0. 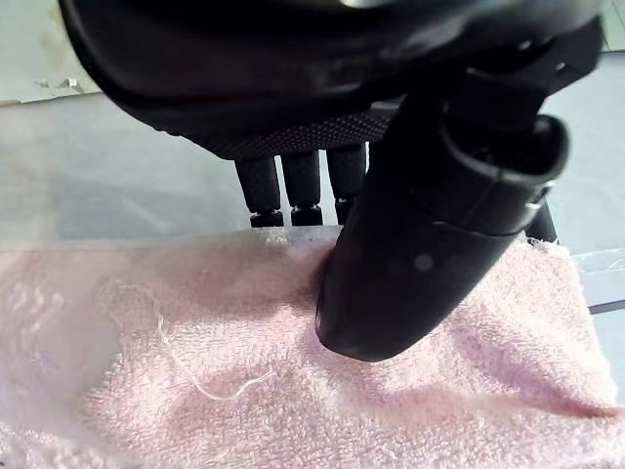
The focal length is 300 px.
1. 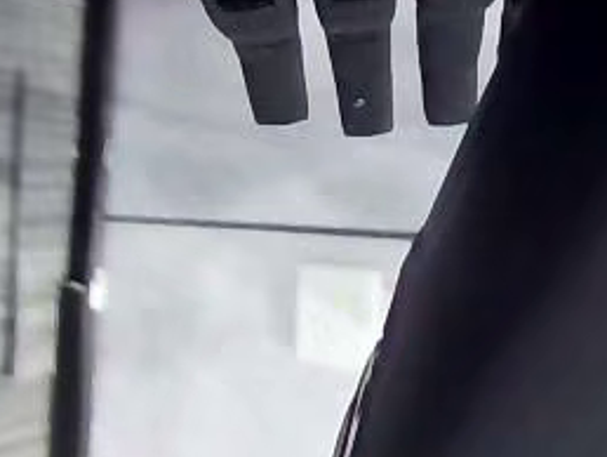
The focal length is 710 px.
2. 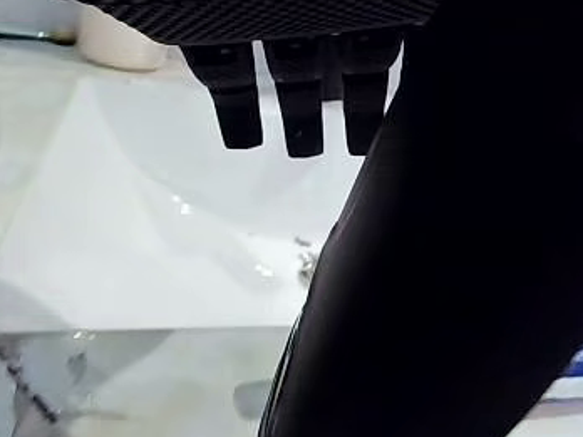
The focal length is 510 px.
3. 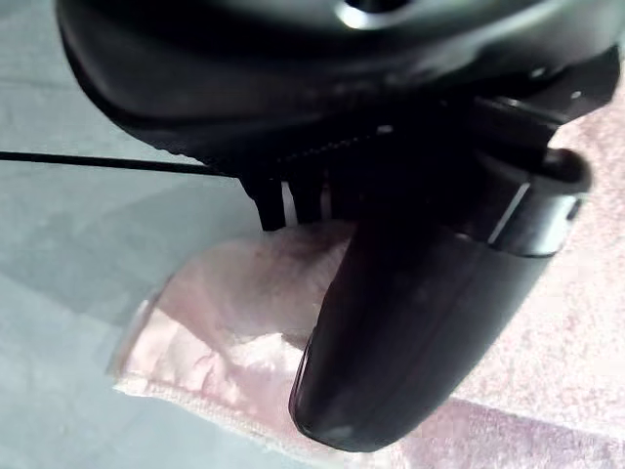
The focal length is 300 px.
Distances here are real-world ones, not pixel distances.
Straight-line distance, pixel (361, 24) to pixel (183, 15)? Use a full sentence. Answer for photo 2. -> distance from pixel (361, 24) to pixel (183, 15) is roughly 2.7 cm
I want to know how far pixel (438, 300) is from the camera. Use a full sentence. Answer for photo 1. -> Measured from the camera, pixel (438, 300) is 6.1 cm away.
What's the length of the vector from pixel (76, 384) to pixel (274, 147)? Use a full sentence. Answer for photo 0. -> The real-world distance between pixel (76, 384) and pixel (274, 147) is approximately 12.1 cm.
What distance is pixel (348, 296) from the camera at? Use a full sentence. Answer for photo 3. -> The distance from the camera to pixel (348, 296) is 7.3 cm.
